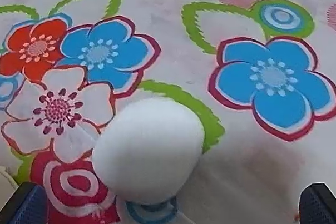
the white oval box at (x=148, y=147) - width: 4.6 cm.
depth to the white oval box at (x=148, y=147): 15.3 cm.
